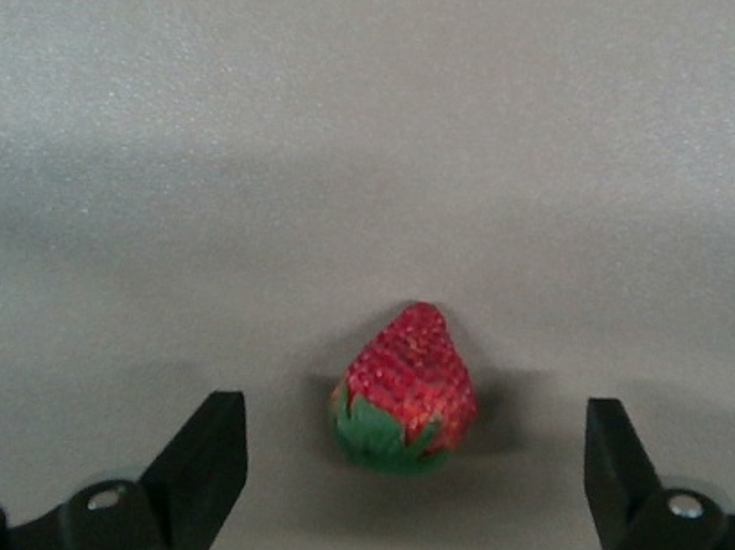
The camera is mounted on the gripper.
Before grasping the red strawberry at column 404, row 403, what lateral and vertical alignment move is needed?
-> 0.1 cm left; 1.9 cm up.
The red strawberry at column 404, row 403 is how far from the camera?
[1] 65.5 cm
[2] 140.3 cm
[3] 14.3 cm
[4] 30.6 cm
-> [3]
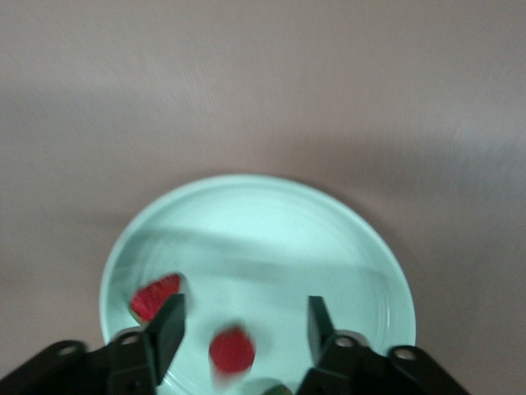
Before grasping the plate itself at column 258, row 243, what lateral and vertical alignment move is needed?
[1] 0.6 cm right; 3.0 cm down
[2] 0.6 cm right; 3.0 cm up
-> [2]
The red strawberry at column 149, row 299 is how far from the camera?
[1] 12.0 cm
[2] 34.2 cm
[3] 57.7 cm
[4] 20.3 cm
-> [4]
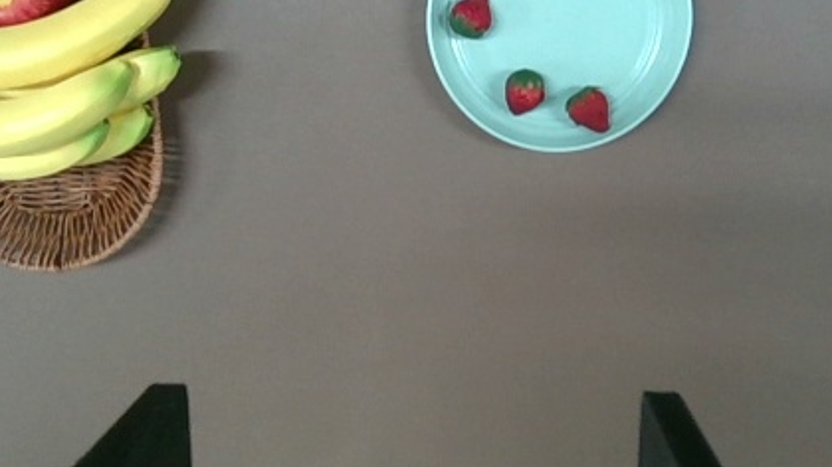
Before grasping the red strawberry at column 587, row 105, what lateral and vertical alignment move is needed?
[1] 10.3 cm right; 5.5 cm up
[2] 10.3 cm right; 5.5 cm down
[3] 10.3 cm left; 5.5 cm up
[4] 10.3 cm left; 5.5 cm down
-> [1]
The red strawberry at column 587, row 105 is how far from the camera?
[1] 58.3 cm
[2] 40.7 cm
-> [1]
